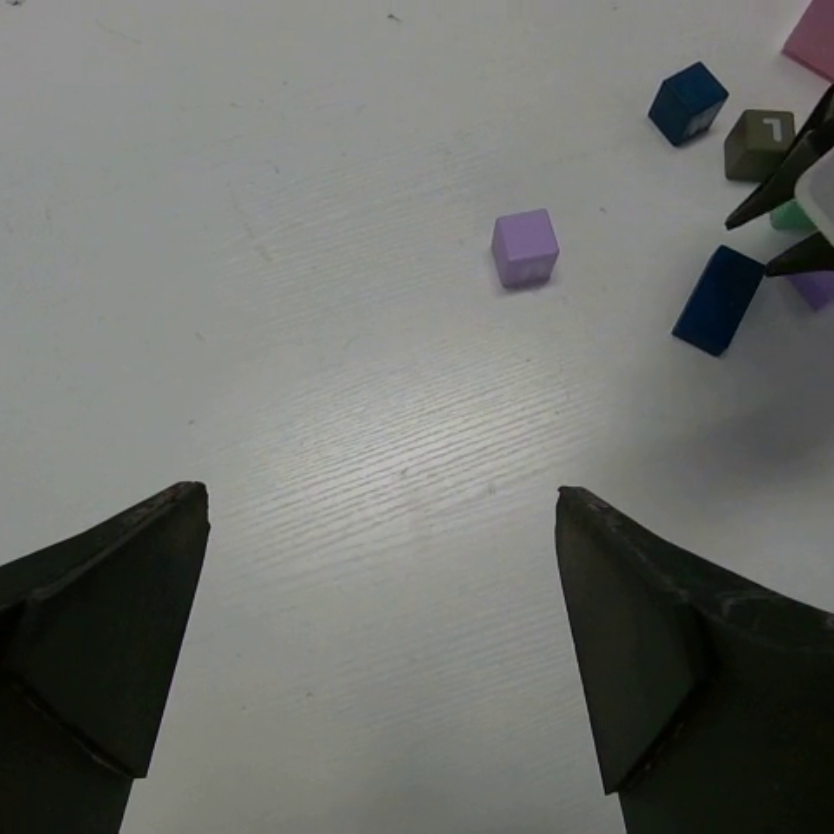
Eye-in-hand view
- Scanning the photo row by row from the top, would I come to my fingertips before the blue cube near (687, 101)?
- No.
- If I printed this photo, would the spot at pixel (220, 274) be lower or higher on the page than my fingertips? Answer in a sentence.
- The spot at pixel (220, 274) is higher in the photo.
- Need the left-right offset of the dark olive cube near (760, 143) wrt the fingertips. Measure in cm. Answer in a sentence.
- Centering the tool tip on the dark olive cube near (760, 143) calls for a sideways translation of 21.3 centimetres to the right.
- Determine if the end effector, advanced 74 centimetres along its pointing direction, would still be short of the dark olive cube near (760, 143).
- no
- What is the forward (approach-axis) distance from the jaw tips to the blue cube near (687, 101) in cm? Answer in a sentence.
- Along the tool axis, the blue cube near (687, 101) sits beyond the tool tip by 32.4 centimetres.
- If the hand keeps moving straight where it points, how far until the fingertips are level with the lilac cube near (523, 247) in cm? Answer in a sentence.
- Along the tool axis, the lilac cube near (523, 247) sits beyond the tool tip by 23.5 centimetres.
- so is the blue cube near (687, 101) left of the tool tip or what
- no
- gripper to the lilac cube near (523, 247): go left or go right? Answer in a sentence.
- The side of the gripper that the lilac cube near (523, 247) is on is the right.
